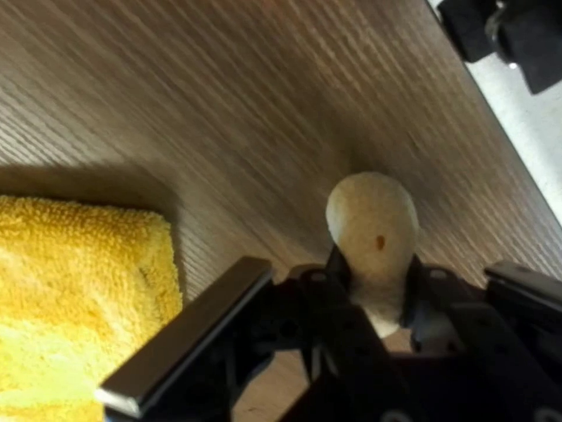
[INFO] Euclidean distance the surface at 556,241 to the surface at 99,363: 20.1 cm
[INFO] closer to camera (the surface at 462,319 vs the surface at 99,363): The surface at 462,319
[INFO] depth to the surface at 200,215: 16.7 cm
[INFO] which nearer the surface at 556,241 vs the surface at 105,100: The surface at 105,100
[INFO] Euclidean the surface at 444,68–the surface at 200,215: 10.0 cm
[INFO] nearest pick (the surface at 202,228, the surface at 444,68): The surface at 444,68
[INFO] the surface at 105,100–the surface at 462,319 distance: 12.3 cm
